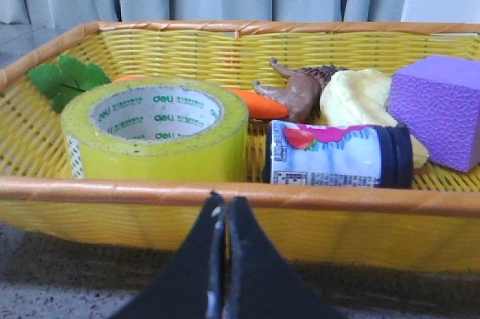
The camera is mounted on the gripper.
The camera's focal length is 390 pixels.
the yellow tape at 155,130 from gripper fingertips (inches)	7.1
the purple block at 437,110 from gripper fingertips (inches)	8.2
the orange carrot at 261,101 from gripper fingertips (inches)	8.0
